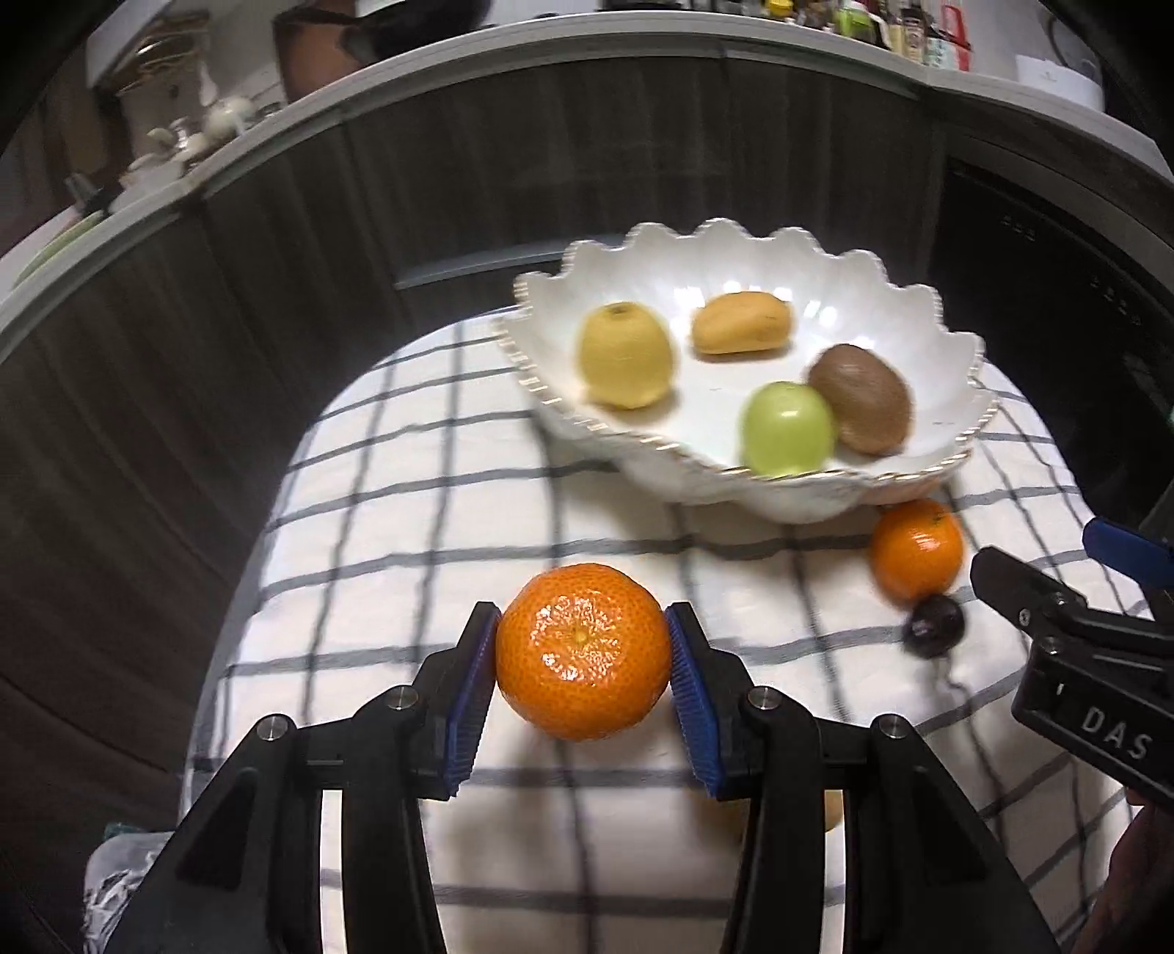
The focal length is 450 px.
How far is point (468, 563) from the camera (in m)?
0.21
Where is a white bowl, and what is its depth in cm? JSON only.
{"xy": [679, 448], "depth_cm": 14.7}
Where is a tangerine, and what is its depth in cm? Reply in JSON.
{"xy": [585, 657], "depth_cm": 9.4}
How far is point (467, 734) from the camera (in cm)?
7.6
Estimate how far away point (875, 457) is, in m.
0.20
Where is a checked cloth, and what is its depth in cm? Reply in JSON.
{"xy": [425, 494], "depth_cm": 24.5}
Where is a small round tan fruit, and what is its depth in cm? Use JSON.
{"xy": [625, 349], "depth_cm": 21.6}
